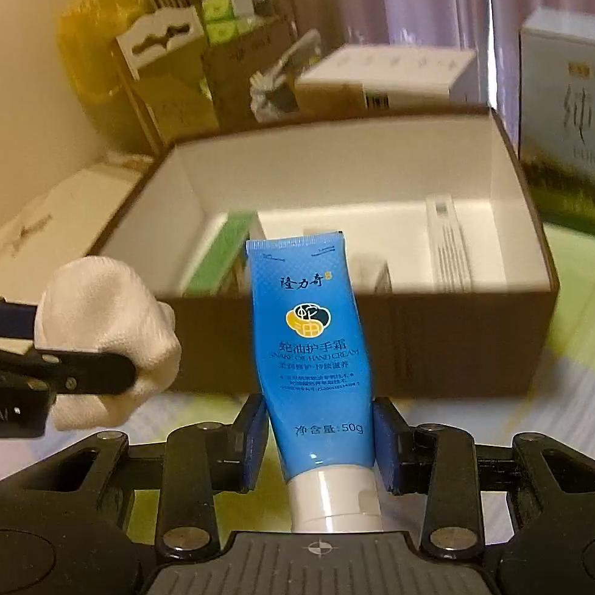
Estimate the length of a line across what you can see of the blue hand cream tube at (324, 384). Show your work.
Actual size ≈ 3.4 cm
Endpoints: (262, 391), (370, 379)
Apparent size = √((370 − 262)² + (391 − 379)²) = 109 px
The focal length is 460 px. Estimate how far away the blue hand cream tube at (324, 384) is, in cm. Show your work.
Distance = focal length × actual size ÷ apparent size = 460 × 3.4 ÷ 109 = 14.3 cm
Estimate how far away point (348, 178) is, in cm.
47.2
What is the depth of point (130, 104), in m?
1.29
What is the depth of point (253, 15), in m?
1.19
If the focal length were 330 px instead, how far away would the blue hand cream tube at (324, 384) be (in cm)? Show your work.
Distance = focal length × actual size ÷ apparent size = 330 × 3.4 ÷ 109 = 10.3 cm
